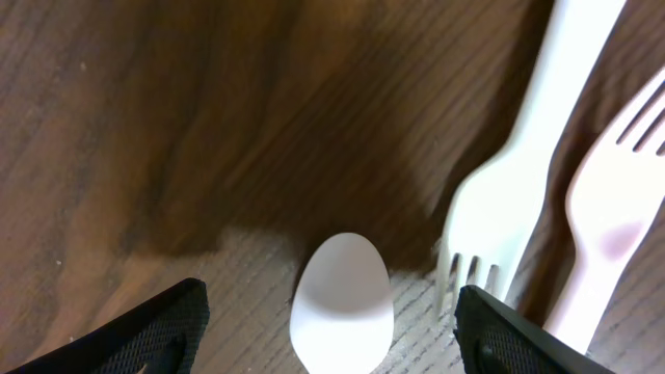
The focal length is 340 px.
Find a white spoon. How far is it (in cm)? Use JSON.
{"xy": [343, 320], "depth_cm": 11.5}
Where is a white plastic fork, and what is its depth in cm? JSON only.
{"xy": [617, 187], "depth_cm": 10.1}
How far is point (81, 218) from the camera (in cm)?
11.7
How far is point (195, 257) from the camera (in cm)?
11.6
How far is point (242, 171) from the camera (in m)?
0.110
